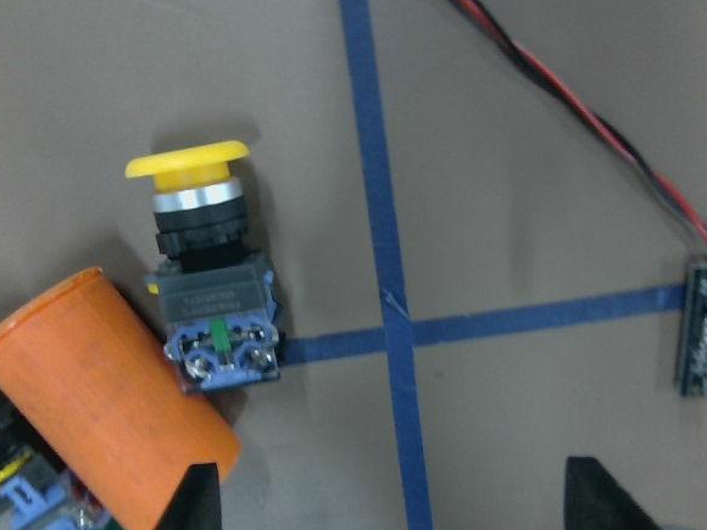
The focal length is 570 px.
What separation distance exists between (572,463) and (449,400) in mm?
81

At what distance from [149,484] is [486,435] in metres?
0.126

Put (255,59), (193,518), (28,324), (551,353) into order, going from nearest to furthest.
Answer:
(193,518) < (28,324) < (255,59) < (551,353)

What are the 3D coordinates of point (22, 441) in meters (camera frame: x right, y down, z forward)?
(-0.113, 0.060, 0.190)

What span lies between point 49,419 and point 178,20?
138 millimetres

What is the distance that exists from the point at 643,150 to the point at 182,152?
0.160 meters

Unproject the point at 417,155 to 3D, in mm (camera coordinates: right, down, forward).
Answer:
(23, -40, 204)

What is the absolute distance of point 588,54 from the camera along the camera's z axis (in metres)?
0.200

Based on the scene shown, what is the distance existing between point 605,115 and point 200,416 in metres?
0.176

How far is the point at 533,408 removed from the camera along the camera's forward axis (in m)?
0.222

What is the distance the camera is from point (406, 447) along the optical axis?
0.732 ft

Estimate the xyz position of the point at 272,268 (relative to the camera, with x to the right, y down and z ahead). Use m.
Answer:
(-0.030, 0.001, 0.210)

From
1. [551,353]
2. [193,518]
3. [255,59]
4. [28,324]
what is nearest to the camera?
[193,518]

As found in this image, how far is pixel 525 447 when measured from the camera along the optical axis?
0.224 meters

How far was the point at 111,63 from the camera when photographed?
0.645 ft

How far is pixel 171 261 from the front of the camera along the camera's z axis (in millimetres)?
186

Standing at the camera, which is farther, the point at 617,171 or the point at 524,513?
the point at 524,513

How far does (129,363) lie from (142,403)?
1.4 centimetres

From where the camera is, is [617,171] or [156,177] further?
[617,171]

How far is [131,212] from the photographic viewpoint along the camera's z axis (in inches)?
8.09

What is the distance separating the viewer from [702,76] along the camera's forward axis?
20.2 cm

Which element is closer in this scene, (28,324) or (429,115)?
(28,324)

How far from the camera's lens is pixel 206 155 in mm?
170
